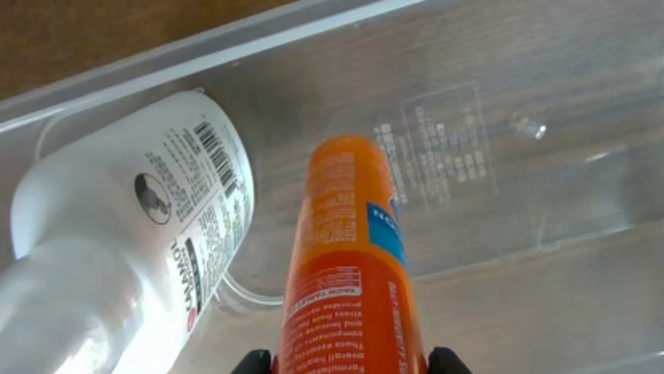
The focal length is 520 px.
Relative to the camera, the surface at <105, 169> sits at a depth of 4.9 inches.
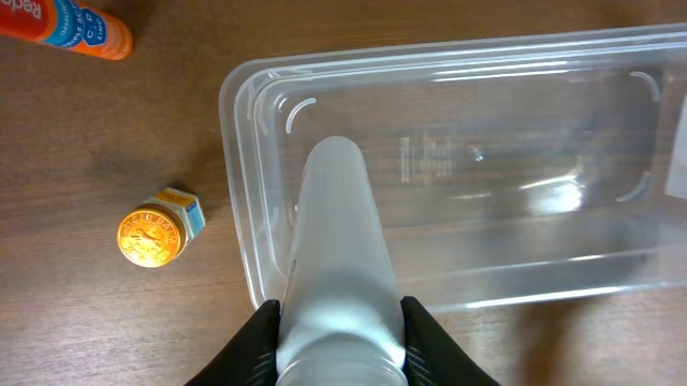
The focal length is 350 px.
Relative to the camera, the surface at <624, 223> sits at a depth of 11.3 inches.
